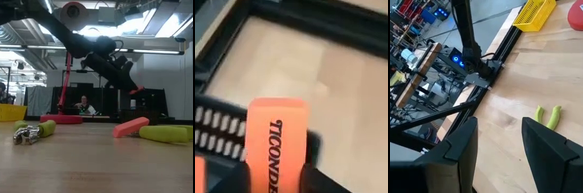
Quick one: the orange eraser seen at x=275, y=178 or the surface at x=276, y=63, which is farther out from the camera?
The surface at x=276, y=63
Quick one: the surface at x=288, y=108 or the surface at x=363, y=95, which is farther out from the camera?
The surface at x=363, y=95
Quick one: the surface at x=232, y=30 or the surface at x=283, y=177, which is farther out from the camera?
The surface at x=232, y=30
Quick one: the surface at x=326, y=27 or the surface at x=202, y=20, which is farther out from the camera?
The surface at x=202, y=20
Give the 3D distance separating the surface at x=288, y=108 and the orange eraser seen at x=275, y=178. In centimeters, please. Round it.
Around 2 centimetres
